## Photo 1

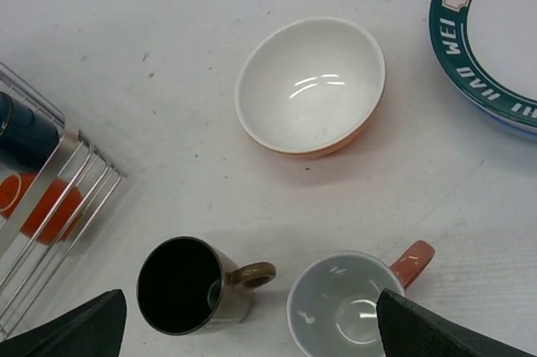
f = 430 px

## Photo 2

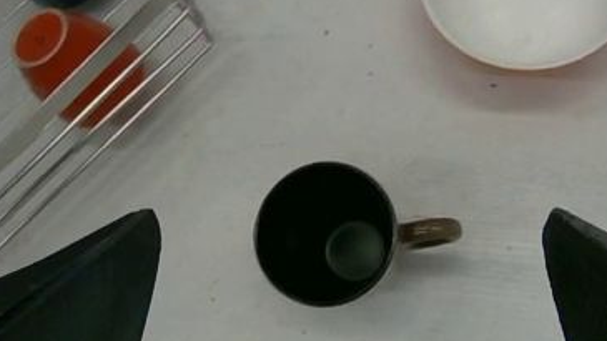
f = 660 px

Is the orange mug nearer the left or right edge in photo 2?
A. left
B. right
A
